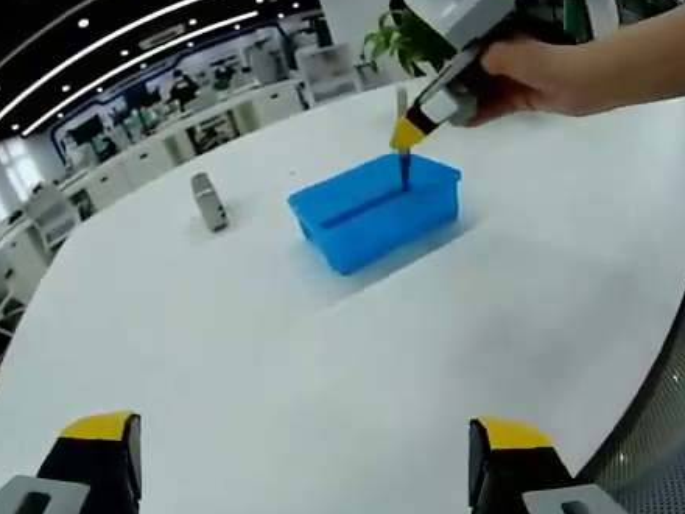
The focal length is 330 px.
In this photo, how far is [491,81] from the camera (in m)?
0.218

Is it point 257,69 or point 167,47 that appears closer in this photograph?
point 257,69

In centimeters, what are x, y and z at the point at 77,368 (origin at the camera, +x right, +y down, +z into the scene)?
(-32.8, 14.2, 29.5)

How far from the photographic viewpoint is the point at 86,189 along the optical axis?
2.026 meters

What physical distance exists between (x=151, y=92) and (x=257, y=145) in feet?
16.052

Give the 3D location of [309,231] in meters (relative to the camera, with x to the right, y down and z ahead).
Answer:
(-0.036, -0.027, 0.351)

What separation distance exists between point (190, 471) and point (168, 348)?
0.482 feet

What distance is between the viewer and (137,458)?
0.078m

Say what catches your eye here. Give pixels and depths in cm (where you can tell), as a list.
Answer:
- container [391, 229]: 31.9 cm
- tweezers [403, 165]

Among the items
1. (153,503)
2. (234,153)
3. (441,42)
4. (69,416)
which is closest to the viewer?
(153,503)

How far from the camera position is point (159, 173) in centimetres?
227.5

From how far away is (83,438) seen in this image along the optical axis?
0.209 ft

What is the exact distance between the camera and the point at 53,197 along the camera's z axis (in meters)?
1.888

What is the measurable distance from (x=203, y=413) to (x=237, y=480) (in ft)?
0.230

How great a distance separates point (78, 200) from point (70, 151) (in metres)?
2.995

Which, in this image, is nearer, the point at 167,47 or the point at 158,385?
the point at 158,385

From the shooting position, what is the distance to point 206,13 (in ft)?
12.225

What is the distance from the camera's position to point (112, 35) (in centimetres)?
285.2
